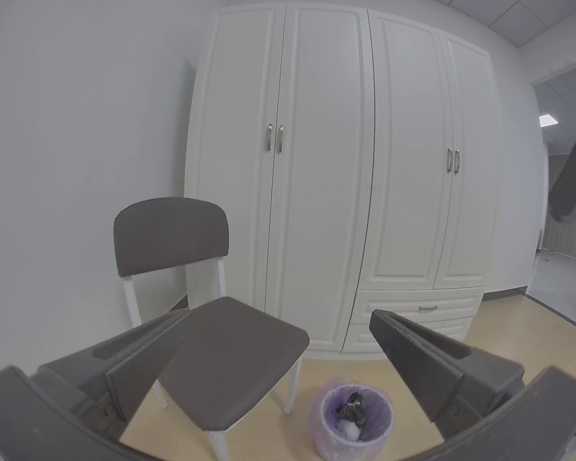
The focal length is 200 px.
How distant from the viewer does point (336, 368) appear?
34.50 inches

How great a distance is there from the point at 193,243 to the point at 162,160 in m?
0.602

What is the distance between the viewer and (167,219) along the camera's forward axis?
0.498 m

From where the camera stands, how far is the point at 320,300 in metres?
0.852

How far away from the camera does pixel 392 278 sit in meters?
0.813

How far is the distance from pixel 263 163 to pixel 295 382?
813 millimetres

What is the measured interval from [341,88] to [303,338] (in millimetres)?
908

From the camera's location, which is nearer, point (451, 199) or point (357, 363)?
point (451, 199)

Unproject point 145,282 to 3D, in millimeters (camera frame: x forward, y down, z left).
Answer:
(848, 280, 723)

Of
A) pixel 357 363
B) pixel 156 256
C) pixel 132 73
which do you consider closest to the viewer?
pixel 156 256

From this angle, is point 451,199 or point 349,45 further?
point 451,199

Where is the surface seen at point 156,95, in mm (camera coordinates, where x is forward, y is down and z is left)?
(700, -648, 638)

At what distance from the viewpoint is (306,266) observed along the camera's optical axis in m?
0.823

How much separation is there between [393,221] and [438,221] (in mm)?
232

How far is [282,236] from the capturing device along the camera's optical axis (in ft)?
2.632

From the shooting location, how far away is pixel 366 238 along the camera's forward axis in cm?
78.3

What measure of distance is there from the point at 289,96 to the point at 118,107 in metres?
0.696

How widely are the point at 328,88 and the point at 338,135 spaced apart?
0.203m

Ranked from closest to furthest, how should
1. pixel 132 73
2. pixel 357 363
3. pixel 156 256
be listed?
pixel 156 256, pixel 132 73, pixel 357 363

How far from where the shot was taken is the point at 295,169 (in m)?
0.744

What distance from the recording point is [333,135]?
70.9 cm

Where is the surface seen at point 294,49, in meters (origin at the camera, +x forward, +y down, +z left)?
(0.635, -0.765, -0.037)
